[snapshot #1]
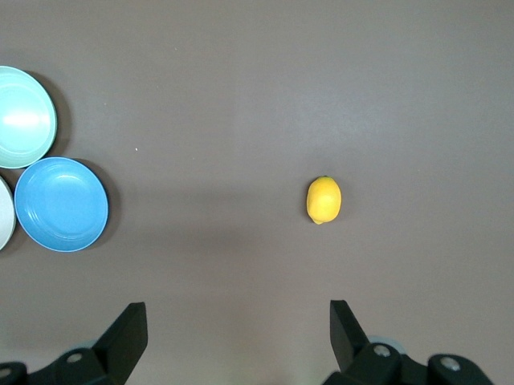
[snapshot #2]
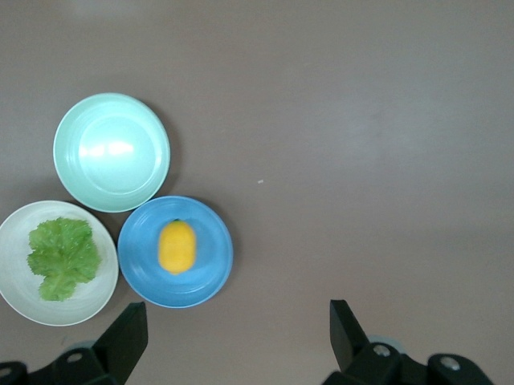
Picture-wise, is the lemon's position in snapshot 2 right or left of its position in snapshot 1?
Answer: left
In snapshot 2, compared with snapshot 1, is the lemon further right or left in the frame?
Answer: left
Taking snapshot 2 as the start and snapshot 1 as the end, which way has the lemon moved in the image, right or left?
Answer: right
